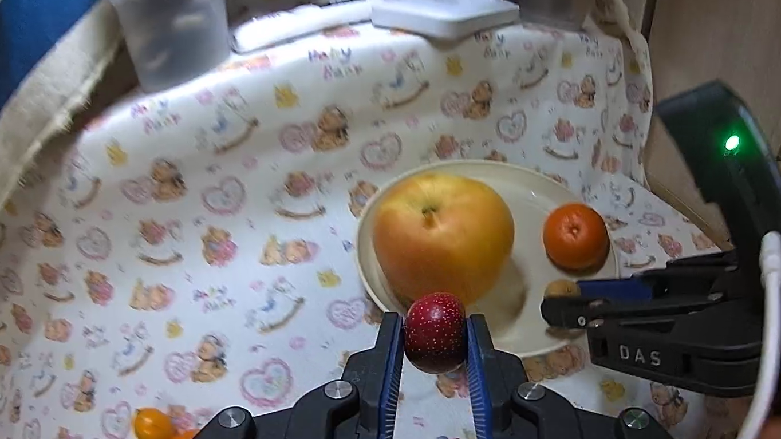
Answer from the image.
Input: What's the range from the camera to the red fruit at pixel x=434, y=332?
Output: 4.4 in
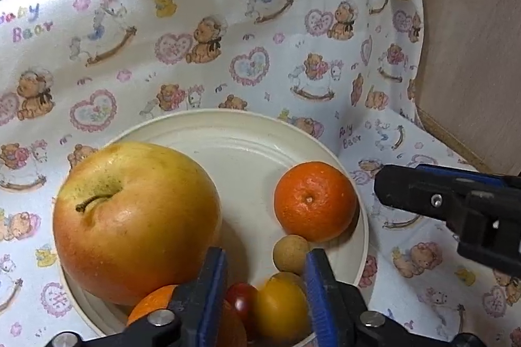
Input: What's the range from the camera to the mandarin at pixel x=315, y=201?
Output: 7.3 in
